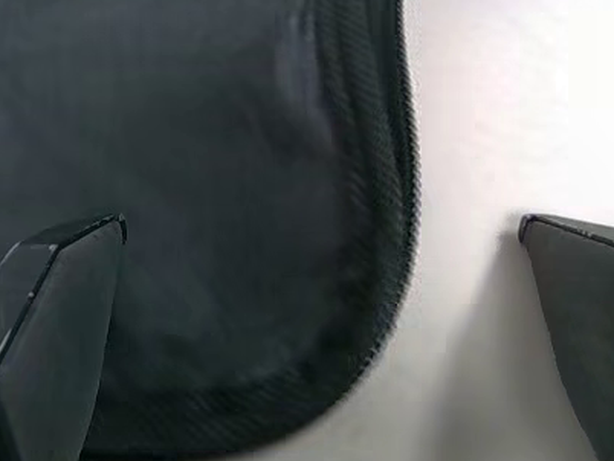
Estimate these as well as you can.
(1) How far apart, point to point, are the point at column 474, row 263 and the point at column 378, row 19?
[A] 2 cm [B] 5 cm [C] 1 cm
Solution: B
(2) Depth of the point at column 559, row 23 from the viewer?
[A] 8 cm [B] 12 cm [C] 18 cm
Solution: B
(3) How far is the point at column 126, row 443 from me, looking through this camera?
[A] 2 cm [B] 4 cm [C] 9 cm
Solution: C
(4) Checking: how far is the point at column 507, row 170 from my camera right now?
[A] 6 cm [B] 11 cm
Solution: B
